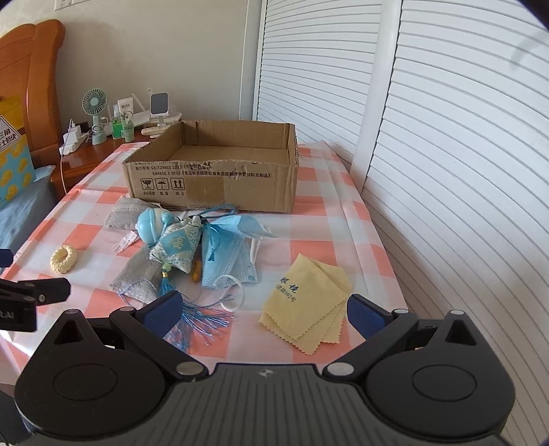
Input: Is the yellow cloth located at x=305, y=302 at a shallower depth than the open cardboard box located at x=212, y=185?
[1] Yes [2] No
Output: 1
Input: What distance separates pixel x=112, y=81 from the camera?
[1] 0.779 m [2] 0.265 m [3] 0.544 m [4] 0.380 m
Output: 1
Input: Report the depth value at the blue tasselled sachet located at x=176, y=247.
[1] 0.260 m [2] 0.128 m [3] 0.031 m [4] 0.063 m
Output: 1
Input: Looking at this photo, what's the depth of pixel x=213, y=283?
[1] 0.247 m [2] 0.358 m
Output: 1
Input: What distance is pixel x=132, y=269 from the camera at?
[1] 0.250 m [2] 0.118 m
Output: 1
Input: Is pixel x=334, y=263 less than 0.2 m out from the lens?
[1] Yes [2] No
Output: 2
